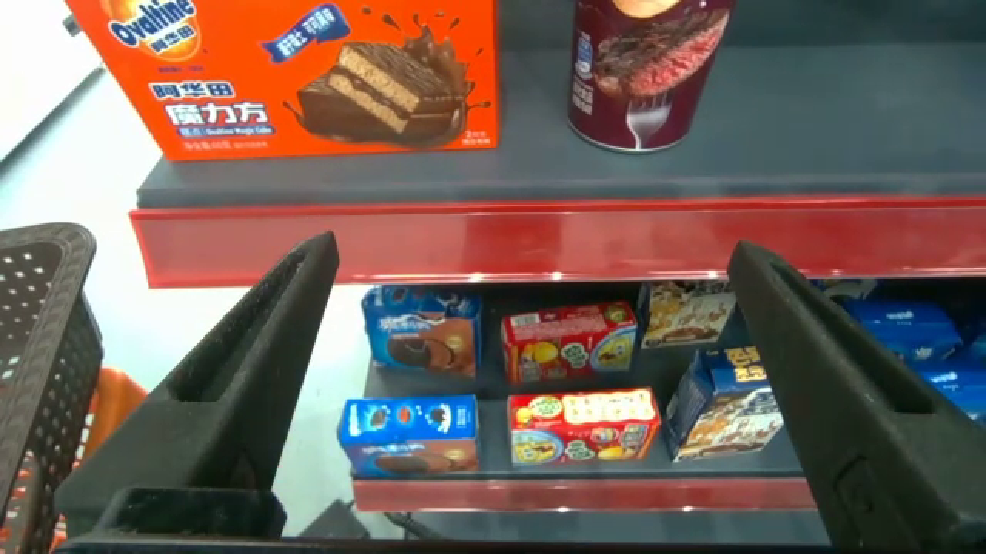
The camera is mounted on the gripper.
Operator: How long do you think the dark blue cracker box seen at column 405, row 436 is?
Robot: 13.2 cm.
Operator: Which object has the greater depth, the dark blue cracker box seen at column 405, row 436 or the black basket seen at column 50, row 333?
Robot: The dark blue cracker box.
Operator: Camera distance of the orange box seen at column 258, row 77?
Robot: 22.7 cm.
